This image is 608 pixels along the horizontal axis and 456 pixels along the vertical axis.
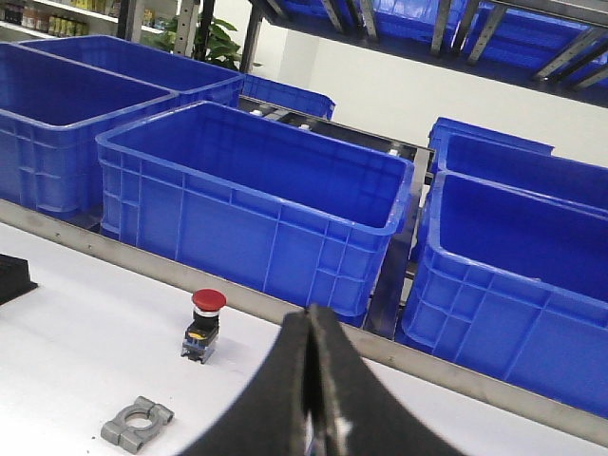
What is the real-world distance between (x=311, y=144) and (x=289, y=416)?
820 mm

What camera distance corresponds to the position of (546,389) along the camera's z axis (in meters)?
0.583

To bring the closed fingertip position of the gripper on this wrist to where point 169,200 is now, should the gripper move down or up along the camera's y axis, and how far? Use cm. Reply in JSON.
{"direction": "up", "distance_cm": 5.4}

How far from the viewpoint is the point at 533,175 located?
1088 mm

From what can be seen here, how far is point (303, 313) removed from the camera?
0.109 metres

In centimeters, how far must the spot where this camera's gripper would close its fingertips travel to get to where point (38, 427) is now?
40.2

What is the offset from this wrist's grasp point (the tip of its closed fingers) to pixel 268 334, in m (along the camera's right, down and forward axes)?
(-0.046, 0.125, 0.506)

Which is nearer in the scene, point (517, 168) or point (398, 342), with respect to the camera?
point (398, 342)

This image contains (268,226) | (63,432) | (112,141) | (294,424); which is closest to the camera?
(294,424)

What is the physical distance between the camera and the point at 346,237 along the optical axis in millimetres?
581

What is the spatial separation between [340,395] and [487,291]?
0.525 metres

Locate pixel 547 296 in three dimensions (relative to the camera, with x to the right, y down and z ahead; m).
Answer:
(0.280, 0.090, 0.535)

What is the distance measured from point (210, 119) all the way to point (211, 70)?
0.356 m

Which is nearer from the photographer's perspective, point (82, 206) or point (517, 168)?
point (82, 206)

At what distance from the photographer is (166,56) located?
1235 mm

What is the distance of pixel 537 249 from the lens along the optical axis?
822mm

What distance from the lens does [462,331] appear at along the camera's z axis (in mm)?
588

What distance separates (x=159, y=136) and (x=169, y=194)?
0.622 ft

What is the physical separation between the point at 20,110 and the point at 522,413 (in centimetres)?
109.6

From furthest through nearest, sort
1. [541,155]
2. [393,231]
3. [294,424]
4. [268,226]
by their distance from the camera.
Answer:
[541,155] → [268,226] → [393,231] → [294,424]

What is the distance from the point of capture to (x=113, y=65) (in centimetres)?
129.5

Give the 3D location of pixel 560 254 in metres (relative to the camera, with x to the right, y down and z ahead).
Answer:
(0.448, 0.064, 0.813)

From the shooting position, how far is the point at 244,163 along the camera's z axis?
925 mm

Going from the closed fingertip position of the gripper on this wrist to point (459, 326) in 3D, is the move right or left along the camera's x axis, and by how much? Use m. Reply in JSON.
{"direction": "right", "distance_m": 0.195}

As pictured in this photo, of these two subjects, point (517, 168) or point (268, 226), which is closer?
point (268, 226)

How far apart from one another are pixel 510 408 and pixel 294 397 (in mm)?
617

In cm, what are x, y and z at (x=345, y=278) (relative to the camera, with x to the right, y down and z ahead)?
(5.8, 8.0, 60.8)
